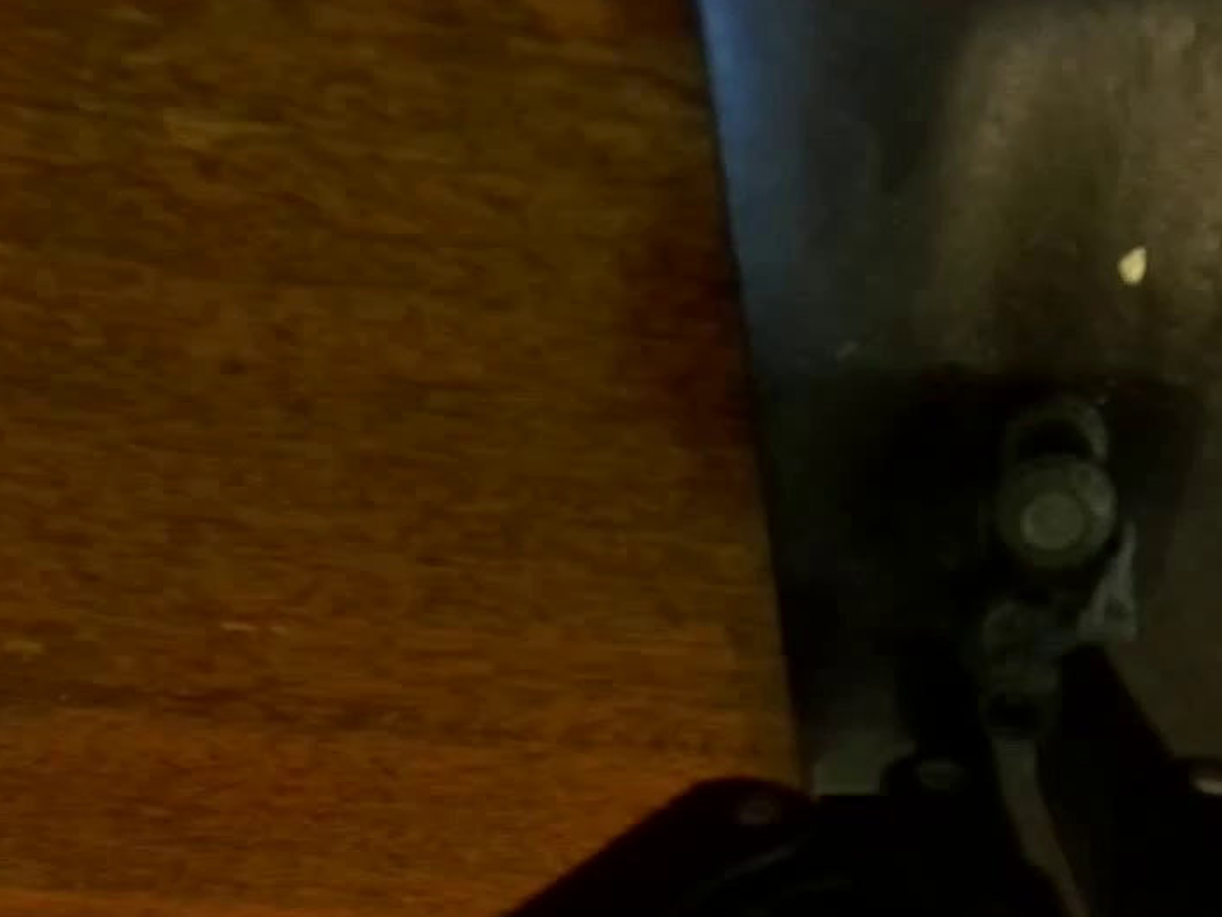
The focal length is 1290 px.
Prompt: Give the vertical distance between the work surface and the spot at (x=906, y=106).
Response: roughly 15 mm

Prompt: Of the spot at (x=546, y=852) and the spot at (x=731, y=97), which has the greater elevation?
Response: the spot at (x=731, y=97)

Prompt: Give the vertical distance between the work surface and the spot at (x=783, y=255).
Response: roughly 19 mm

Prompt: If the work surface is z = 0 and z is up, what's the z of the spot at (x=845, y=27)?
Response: roughly 18 mm

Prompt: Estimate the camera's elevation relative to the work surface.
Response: roughly 162 mm

